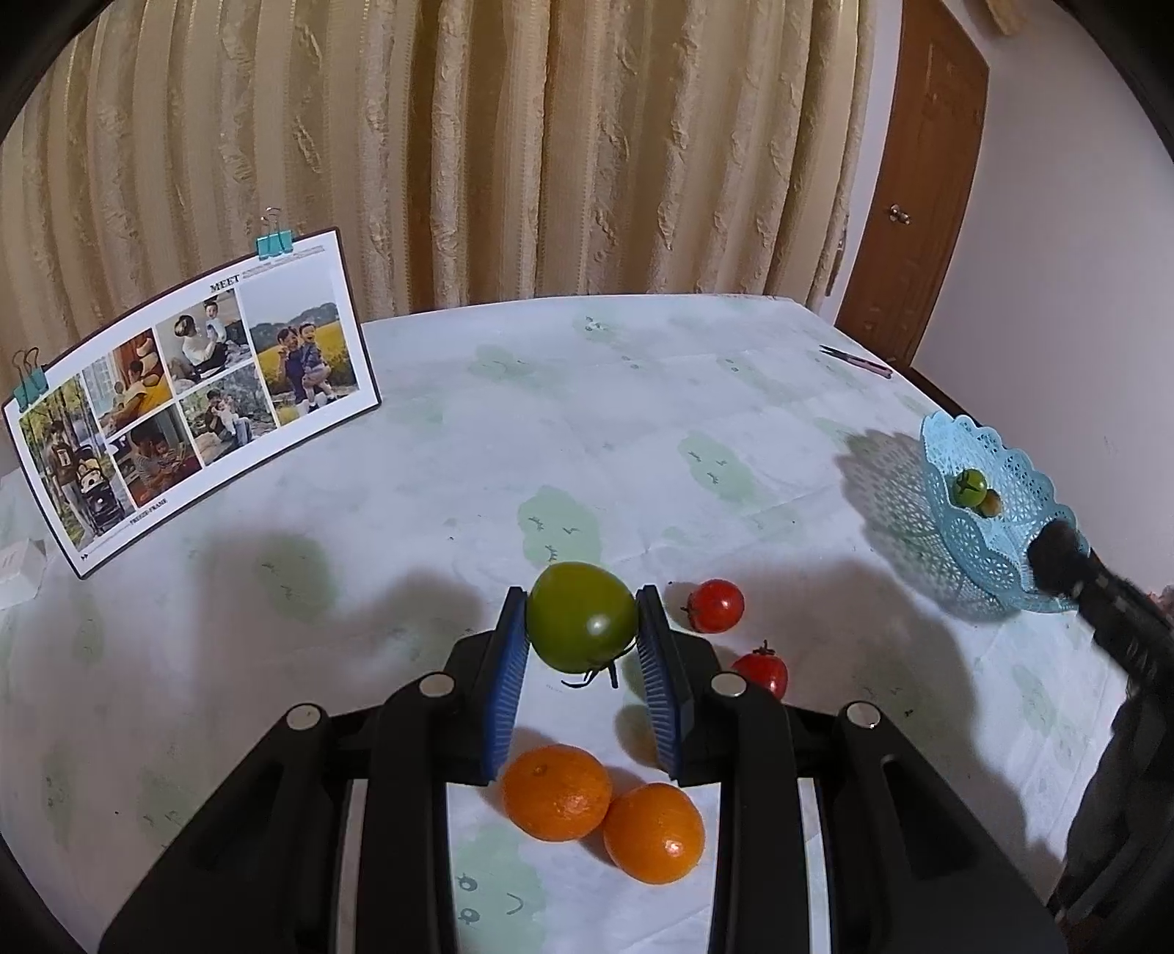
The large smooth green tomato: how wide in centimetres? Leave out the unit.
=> 3.0
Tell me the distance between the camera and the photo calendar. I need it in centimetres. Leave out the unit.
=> 21.7
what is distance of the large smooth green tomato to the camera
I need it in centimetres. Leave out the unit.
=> 10.9
